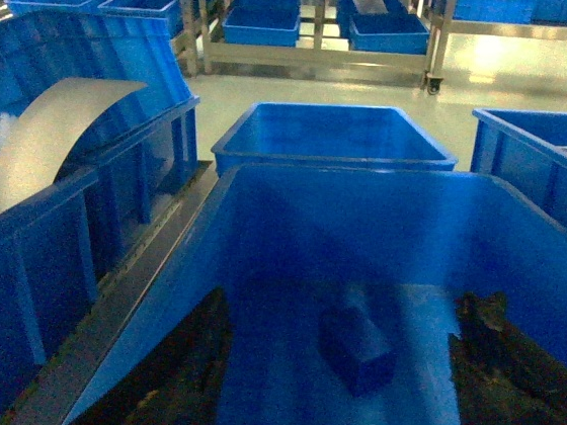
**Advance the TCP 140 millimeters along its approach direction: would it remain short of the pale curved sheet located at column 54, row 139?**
yes

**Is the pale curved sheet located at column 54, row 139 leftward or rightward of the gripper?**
left

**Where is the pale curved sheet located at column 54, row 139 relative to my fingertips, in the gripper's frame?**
left by 264 millimeters; down by 73 millimeters; forward by 318 millimeters

